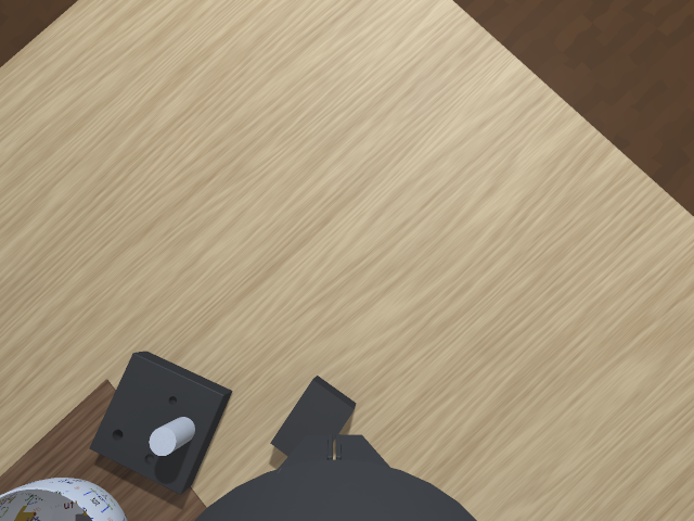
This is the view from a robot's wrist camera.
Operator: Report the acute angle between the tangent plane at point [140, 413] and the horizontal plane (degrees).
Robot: around 0°
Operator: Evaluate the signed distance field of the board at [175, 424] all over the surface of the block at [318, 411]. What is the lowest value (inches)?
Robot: around 1.6in
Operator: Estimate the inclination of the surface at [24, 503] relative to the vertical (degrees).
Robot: around 29°
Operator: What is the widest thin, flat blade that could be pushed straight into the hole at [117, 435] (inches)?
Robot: around 0.3in
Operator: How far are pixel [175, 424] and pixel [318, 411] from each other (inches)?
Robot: around 3.5in
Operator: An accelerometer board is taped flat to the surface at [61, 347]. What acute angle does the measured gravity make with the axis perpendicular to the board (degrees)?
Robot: around 0°
